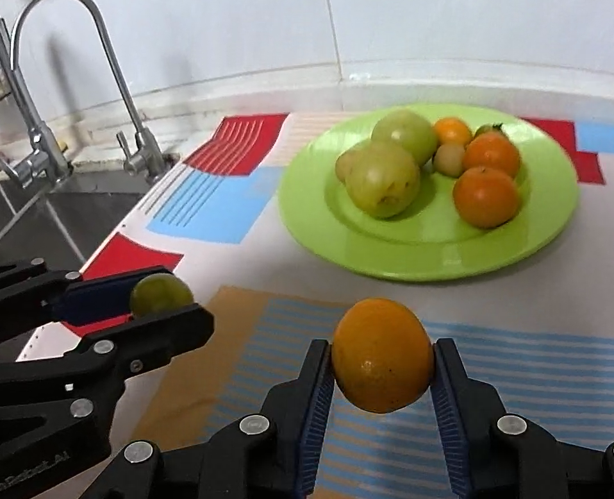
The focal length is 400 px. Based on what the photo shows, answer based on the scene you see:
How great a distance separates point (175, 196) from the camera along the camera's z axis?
1.185 feet

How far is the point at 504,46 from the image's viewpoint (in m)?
0.293

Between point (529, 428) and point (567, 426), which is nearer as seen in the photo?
point (529, 428)

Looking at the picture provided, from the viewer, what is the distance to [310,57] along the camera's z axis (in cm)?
38.3

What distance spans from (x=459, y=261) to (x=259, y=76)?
12.95 inches

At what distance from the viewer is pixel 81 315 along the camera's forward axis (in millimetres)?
146

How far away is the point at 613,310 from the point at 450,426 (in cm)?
16.1

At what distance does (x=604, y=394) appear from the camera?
0.140 m

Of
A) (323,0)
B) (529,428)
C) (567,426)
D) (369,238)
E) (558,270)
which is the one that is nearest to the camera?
(529,428)

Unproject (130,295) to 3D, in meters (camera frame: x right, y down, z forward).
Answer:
(-0.077, 0.019, 0.158)

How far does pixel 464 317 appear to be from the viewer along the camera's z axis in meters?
0.197

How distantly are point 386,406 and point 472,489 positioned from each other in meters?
0.043

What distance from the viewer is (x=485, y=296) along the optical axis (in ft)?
0.669

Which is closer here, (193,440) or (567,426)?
(567,426)

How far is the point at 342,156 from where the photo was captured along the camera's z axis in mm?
297

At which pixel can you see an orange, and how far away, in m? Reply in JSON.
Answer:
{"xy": [382, 356], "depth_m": 0.099}

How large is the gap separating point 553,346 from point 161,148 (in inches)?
19.19

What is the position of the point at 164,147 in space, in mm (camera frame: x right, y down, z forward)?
(-192, -131, 487)
